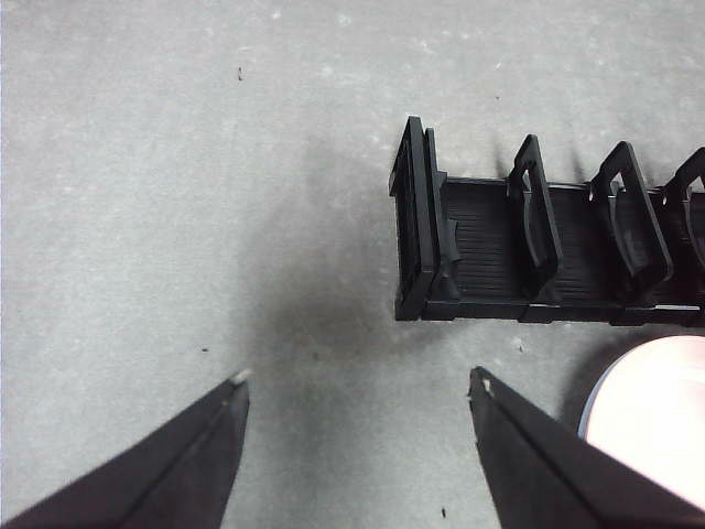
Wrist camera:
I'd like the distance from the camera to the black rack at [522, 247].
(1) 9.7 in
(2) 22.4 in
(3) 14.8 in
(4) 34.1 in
3
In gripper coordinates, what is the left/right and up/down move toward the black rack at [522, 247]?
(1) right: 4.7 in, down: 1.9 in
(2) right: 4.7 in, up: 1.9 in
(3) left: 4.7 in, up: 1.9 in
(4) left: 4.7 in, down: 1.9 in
1
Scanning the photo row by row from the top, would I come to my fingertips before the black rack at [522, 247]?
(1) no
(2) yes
1
